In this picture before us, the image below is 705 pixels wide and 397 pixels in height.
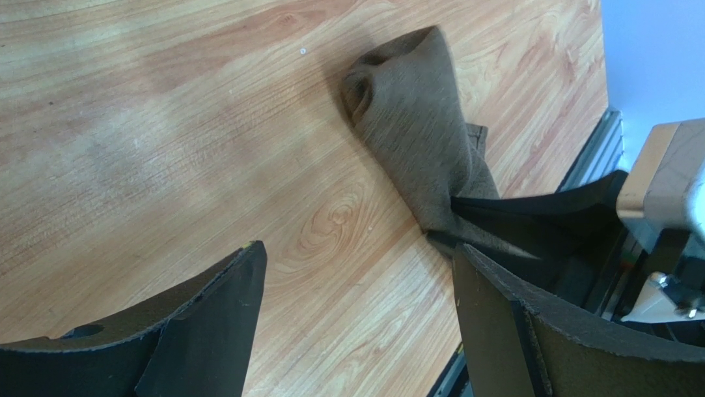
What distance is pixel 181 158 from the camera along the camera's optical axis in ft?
0.54

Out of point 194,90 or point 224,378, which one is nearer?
point 224,378

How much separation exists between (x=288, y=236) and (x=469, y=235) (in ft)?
0.41

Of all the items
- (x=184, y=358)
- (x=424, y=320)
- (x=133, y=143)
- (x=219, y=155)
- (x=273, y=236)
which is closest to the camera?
(x=184, y=358)

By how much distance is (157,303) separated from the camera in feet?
0.30

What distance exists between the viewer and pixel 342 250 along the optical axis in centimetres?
23.4

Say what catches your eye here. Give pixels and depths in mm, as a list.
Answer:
- napkin (422, 139): 246 mm

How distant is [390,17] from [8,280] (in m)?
0.22

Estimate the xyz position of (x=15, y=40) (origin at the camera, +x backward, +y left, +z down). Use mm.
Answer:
(-127, 100, -47)

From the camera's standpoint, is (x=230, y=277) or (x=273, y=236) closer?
(x=230, y=277)

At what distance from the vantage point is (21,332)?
0.13m

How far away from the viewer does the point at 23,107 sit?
12.9 cm

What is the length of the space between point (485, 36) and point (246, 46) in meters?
0.23

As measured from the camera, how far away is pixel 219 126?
176 millimetres

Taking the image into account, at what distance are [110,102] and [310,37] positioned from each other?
0.325 feet

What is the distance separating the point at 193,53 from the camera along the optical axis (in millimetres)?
166

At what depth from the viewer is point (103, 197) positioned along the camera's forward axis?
0.481 ft

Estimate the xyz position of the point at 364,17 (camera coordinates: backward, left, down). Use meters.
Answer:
(-0.235, -0.007, -0.101)
